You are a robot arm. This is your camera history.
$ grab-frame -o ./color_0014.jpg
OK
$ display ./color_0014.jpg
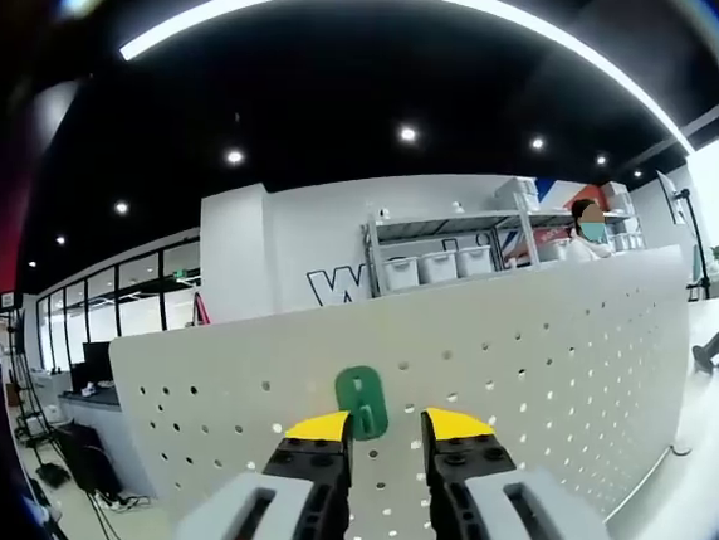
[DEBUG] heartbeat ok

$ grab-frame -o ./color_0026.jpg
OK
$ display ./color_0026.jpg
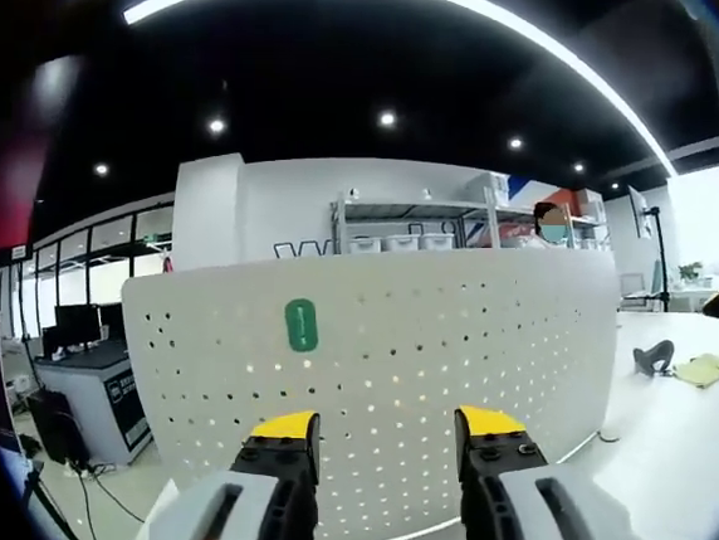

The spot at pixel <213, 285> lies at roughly 21 centimeters from the camera.
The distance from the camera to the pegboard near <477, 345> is 25 centimeters.
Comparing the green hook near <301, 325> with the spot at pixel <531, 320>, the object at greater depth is the spot at pixel <531, 320>.
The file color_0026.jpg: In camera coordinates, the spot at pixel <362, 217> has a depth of 256 centimeters.
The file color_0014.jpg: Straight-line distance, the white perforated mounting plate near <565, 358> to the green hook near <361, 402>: 15 centimeters.
